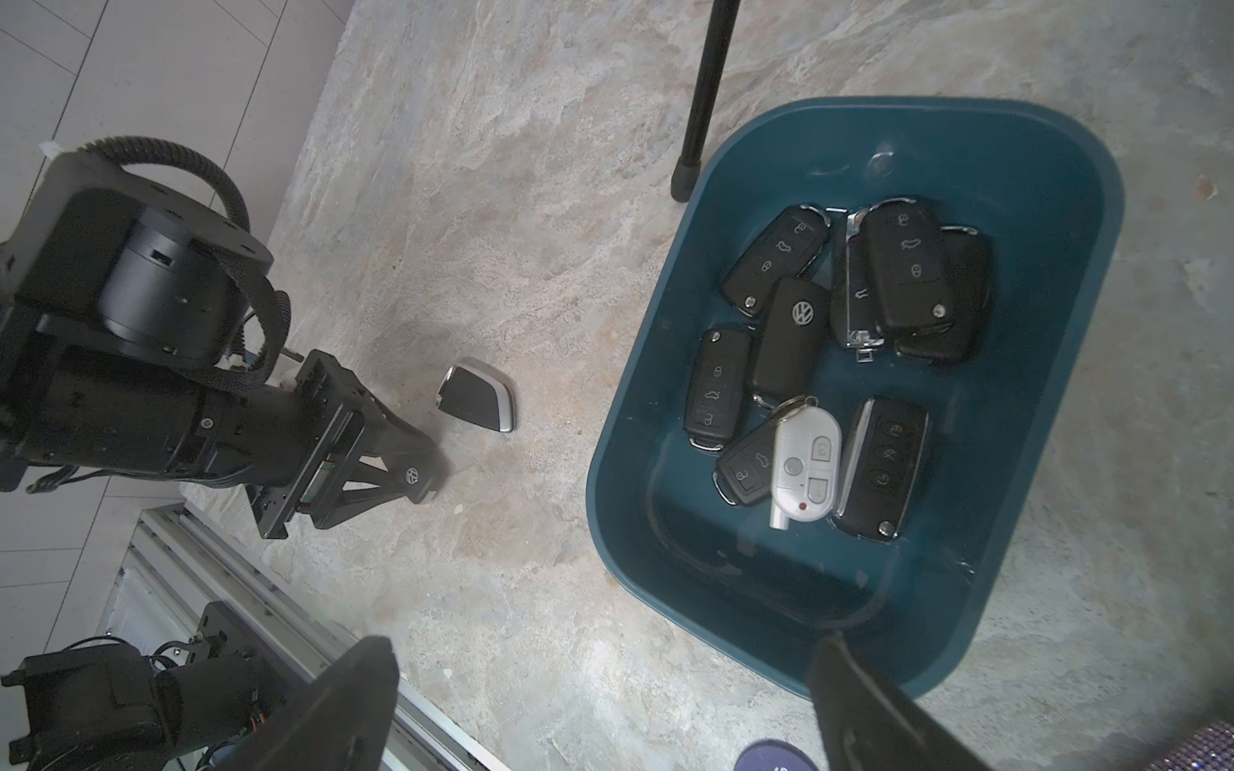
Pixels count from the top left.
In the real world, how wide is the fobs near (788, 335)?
34 mm.
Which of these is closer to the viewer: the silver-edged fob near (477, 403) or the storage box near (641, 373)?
The storage box.
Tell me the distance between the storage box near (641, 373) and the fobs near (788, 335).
86 mm.
